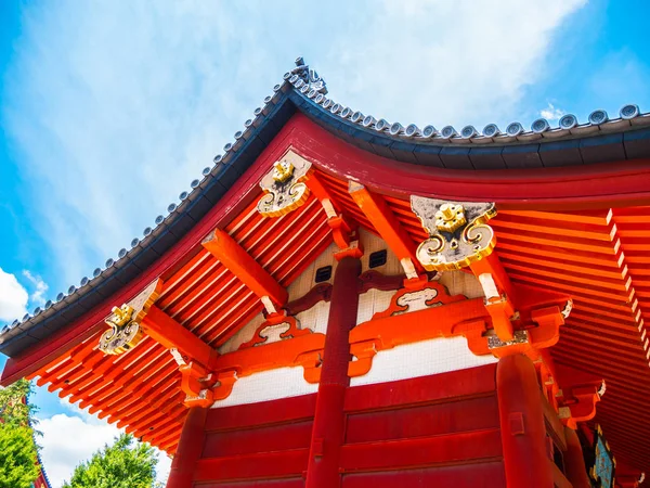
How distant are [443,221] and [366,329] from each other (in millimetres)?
2366

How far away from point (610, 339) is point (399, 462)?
8.37 ft

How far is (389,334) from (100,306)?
12.8ft

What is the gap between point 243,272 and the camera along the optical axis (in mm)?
7168

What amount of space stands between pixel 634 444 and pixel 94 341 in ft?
26.5

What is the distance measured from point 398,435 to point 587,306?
2.35 meters

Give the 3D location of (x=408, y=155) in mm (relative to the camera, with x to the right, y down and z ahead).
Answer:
(815, -857, 5117)

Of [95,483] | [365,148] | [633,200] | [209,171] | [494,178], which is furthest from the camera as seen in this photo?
[95,483]

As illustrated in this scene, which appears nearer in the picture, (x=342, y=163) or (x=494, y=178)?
(x=494, y=178)

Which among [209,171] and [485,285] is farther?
[209,171]

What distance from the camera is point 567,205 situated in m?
4.12

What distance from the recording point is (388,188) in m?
5.32

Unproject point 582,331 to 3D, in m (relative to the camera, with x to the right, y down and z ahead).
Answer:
(2.79, 0.94, 5.71)

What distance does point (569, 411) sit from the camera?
20.7 ft

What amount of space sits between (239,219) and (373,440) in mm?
3200

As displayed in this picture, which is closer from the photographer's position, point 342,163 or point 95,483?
point 342,163

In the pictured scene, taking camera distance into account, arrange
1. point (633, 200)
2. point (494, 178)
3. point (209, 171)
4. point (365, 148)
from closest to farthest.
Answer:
point (633, 200), point (494, 178), point (365, 148), point (209, 171)

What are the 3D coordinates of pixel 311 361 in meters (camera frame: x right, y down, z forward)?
(-0.18, 1.52, 6.81)

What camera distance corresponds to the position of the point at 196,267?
7328 mm

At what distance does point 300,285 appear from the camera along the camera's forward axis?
26.2 ft

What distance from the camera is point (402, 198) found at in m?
5.22

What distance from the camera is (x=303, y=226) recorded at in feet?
25.4

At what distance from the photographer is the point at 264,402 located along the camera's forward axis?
6.89 metres
